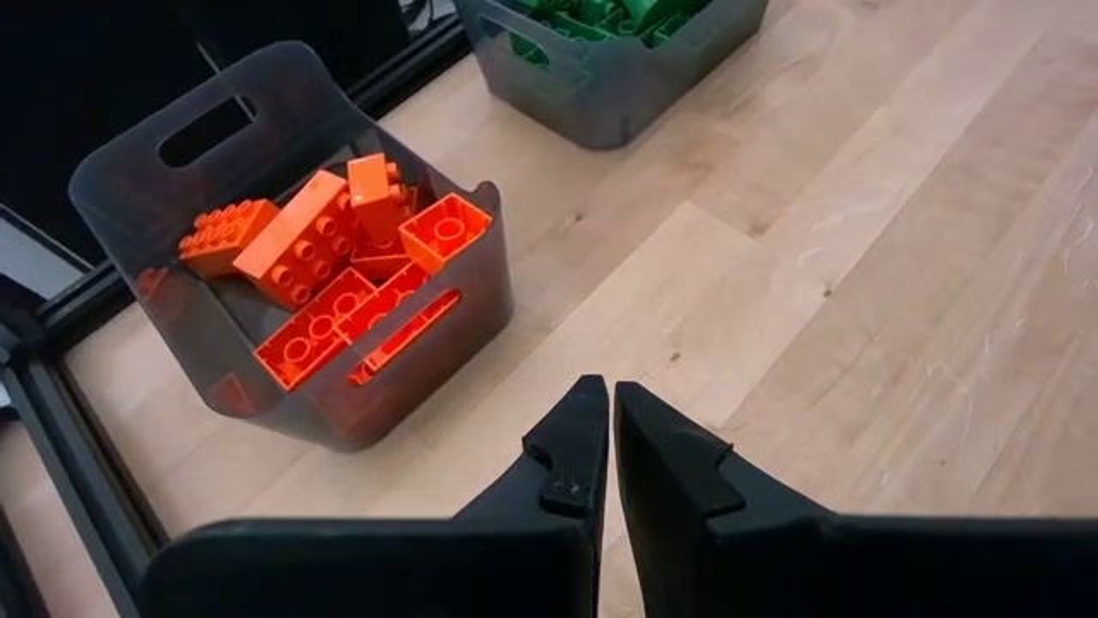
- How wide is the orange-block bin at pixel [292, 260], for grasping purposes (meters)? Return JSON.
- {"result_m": 0.039}
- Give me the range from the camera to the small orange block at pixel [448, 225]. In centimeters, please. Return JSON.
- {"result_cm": 24.8}
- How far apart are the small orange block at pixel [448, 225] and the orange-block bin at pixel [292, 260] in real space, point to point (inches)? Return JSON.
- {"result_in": 3.2}
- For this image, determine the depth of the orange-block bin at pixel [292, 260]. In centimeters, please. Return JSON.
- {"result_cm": 26.6}
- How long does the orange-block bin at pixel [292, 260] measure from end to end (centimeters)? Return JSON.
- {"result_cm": 5.9}
